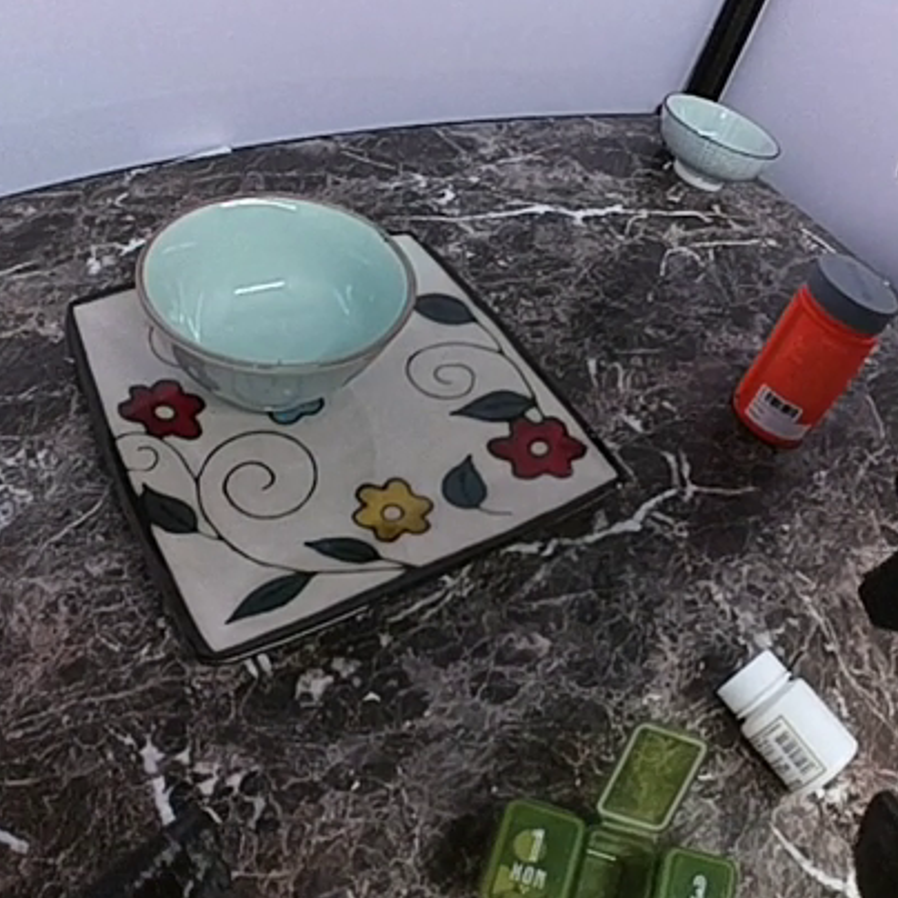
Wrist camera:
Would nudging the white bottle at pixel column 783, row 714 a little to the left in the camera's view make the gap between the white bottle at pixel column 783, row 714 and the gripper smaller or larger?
smaller

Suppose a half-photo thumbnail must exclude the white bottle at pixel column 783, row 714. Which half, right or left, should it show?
left

